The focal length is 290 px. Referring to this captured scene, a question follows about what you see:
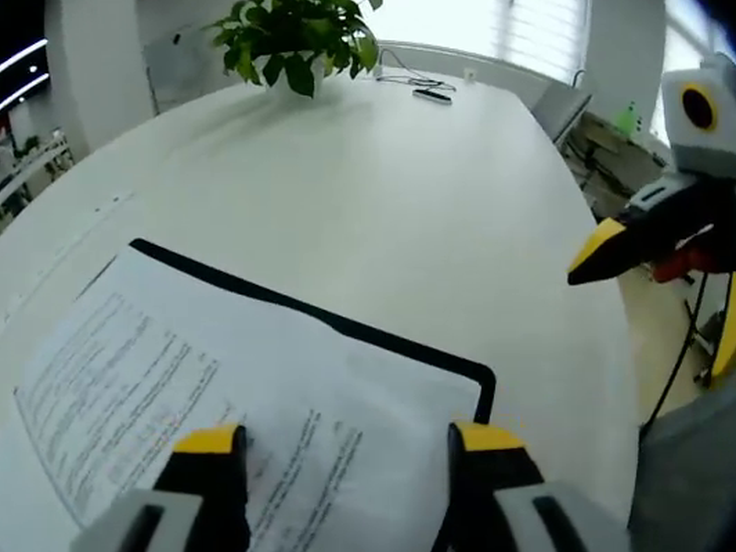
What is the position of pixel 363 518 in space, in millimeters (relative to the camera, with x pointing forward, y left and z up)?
(86, 0, -96)

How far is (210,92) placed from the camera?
2.155 meters

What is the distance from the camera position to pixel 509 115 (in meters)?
0.662

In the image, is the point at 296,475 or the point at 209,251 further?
the point at 209,251

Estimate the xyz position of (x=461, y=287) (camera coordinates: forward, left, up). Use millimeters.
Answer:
(193, -64, -7)

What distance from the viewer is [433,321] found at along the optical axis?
17.2 centimetres

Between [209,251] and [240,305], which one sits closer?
[240,305]

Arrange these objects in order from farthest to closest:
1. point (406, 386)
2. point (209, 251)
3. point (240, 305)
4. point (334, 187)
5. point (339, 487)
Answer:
point (334, 187) → point (209, 251) → point (240, 305) → point (406, 386) → point (339, 487)

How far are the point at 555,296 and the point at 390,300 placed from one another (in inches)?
5.22

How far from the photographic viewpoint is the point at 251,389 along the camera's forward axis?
0.409 ft

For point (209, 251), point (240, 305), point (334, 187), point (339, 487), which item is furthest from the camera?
point (334, 187)

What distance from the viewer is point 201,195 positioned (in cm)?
26.8

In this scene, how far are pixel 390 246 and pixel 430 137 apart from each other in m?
0.283

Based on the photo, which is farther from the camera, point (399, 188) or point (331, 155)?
point (331, 155)

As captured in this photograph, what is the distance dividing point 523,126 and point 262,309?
0.739m

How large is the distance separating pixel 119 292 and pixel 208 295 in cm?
8.7

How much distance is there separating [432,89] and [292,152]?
725mm

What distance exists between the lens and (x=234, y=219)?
0.237 metres

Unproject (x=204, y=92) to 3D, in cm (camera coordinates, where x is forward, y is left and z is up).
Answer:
(215.9, 159.4, 190.3)

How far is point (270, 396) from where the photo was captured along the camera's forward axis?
12.3 centimetres

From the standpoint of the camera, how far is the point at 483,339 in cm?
16.4

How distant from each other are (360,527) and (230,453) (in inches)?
2.38

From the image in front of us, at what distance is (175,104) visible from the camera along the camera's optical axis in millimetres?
2256
